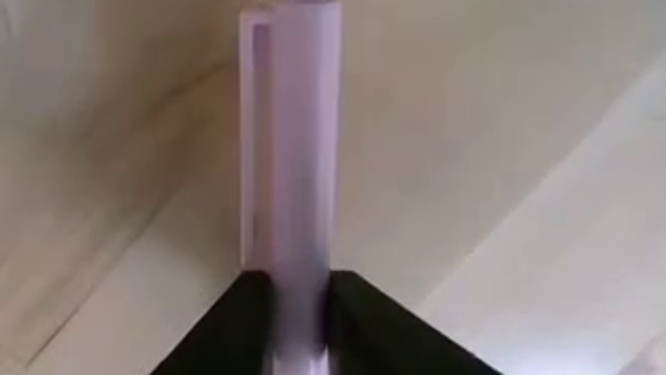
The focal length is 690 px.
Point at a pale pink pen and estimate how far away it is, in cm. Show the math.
Position in the image: (292, 30)
Opposite edges: (241, 238), (330, 238)
Size in pixels = 330 - 241 = 89 px
Real size: about 1.4 cm
Distance = focal length * real size / size in pixels = 690 * 1.4 / 89 = 10.9 cm
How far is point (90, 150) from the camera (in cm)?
10.6
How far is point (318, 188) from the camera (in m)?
0.108
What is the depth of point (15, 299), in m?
0.113
